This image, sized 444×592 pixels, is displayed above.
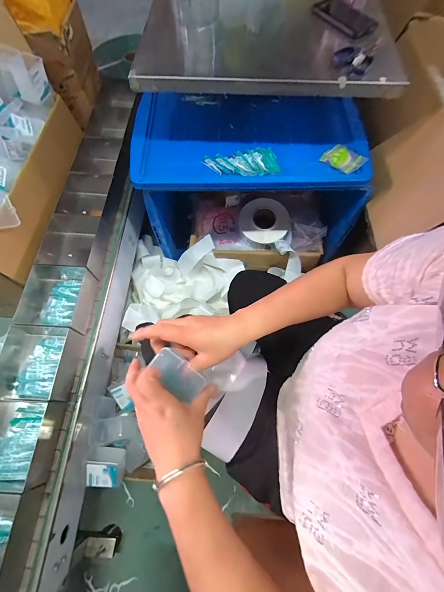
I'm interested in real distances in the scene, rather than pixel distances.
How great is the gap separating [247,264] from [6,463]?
828 mm

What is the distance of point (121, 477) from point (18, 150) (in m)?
0.920

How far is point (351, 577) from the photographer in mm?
207

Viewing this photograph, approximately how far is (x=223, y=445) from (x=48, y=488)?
38.2 centimetres

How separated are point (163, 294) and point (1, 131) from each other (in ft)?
2.068

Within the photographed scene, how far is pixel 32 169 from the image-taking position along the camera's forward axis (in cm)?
73.1

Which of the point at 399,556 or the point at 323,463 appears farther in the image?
the point at 323,463

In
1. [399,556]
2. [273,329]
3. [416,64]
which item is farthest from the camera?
[416,64]

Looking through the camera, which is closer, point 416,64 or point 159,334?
point 159,334

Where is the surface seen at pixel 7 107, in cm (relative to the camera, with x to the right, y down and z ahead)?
(-59.4, -52.2, 74.0)

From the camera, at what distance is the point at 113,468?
63.5 centimetres

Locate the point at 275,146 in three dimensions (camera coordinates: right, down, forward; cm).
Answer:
(14.7, -41.5, 74.0)

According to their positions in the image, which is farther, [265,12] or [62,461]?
[265,12]

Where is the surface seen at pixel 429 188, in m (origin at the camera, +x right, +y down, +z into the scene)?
(0.522, -0.270, 0.671)

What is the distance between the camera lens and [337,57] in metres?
0.584

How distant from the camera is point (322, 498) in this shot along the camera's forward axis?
0.255 metres

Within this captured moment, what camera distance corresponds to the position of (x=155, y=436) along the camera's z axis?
0.309 m

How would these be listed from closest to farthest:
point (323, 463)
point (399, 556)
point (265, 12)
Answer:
1. point (399, 556)
2. point (323, 463)
3. point (265, 12)

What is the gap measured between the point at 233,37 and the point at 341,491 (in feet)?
3.649

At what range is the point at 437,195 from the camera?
670 millimetres

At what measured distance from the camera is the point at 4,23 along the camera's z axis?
2.234 ft

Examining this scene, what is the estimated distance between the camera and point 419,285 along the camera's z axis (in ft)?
0.823

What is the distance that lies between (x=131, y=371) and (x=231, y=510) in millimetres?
681
